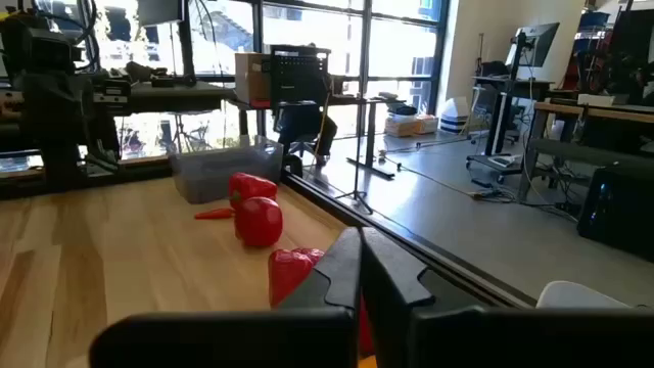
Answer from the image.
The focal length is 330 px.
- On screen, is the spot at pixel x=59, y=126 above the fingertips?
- Yes.
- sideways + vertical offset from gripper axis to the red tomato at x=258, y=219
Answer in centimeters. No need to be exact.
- Shift 11cm left and 14cm down.
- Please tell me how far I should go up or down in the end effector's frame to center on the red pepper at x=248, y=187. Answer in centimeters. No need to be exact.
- Go 13cm down.
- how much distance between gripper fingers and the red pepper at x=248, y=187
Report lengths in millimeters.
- Around 431mm to the red pepper at x=248, y=187.
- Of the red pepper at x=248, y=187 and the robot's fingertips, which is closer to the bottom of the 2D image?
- The robot's fingertips are nearer the bottom of the 2D image than the red pepper at x=248, y=187.
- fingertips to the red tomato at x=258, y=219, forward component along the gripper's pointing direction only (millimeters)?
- 293mm along the approach axis.
